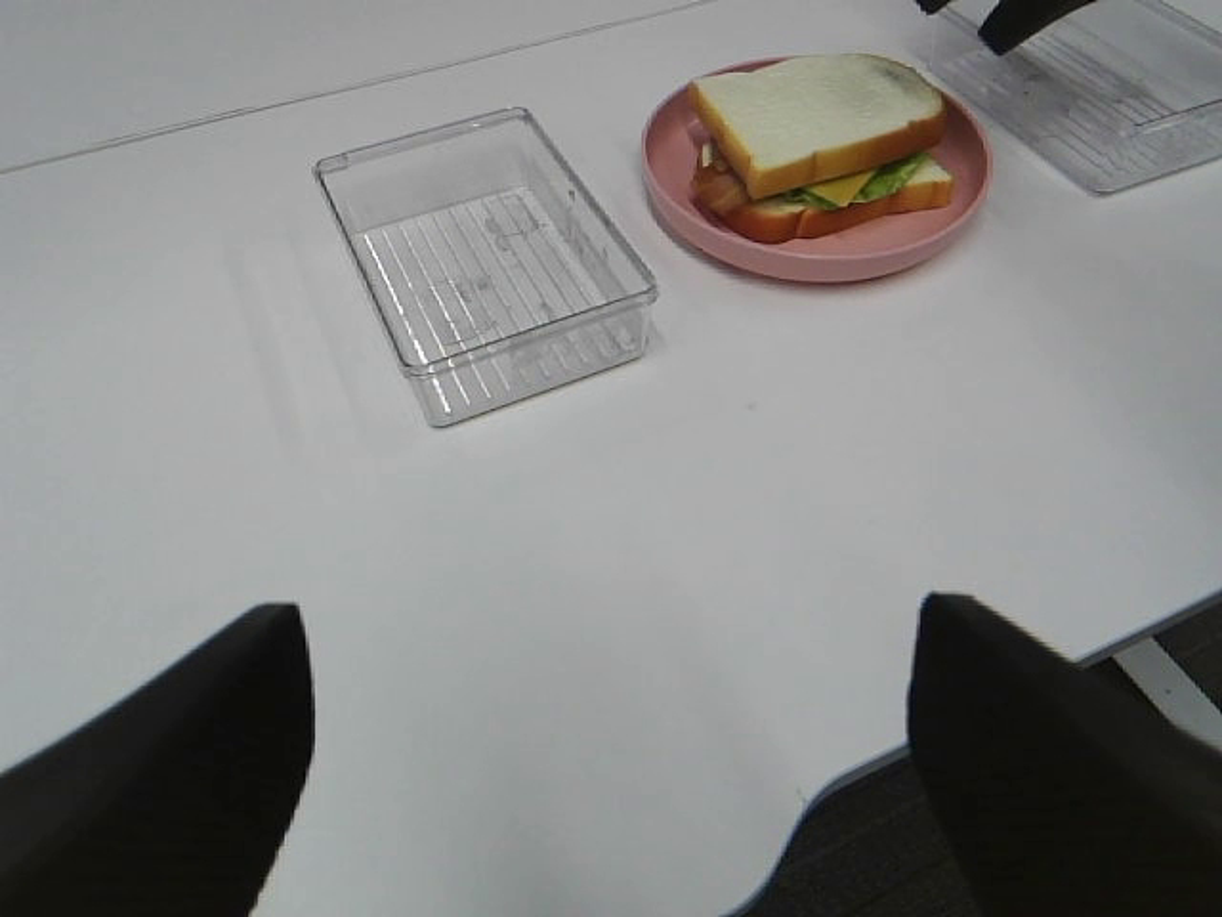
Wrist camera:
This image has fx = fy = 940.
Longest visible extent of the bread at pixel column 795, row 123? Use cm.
Approx. 13.5cm.

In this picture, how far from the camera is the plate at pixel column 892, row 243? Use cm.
Approx. 54.9cm.

